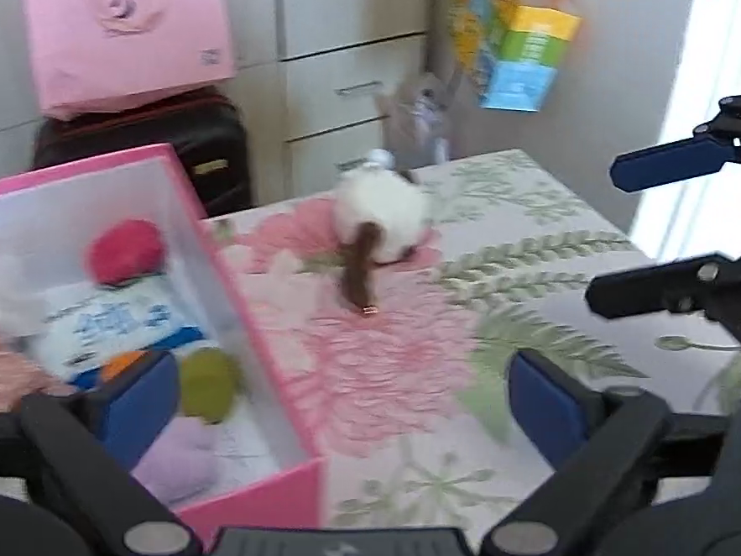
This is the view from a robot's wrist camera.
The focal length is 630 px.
Prompt: Is the red pompom thinner than 10 cm across?
A: Yes B: No
Response: A

Prompt: The pink box at 232,302 is the target. Which way does the white plush toy have to move in the image to reach it, right or left?
A: left B: right
Response: A

Prompt: Direction check: does moving the white plush toy to the colourful bag at 515,46 mean going left or right in the image?
A: right B: left
Response: A

Prompt: In comparison with the white plush toy, is the red pompom positioned left or right in the photo?
A: right B: left
Response: B

Prompt: Which way across the photo must the green ball be dragged so that it reaches the colourful bag at 515,46? Select right or left.
A: right B: left
Response: A

Prompt: Which horizontal direction in the frame leads the white plush toy to the pink tote?
A: right B: left
Response: B

